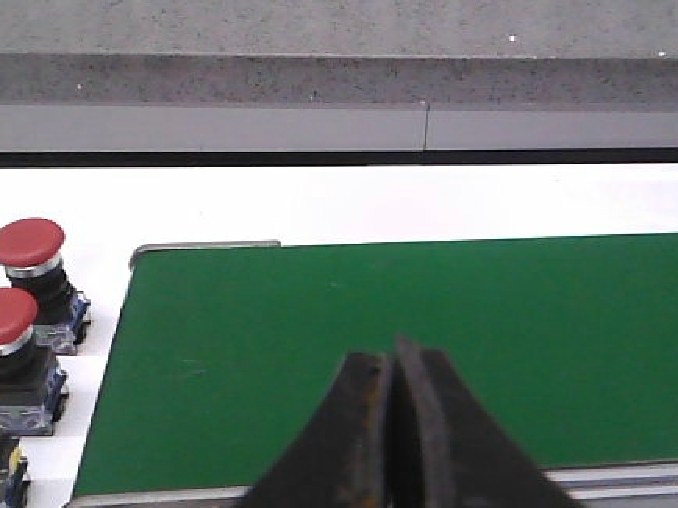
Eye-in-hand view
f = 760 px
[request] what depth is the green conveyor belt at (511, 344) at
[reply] Approx. 365 millimetres
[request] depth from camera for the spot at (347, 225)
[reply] Approx. 553 millimetres
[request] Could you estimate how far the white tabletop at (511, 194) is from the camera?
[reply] Approx. 581 millimetres
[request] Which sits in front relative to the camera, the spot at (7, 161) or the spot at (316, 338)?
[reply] The spot at (316, 338)
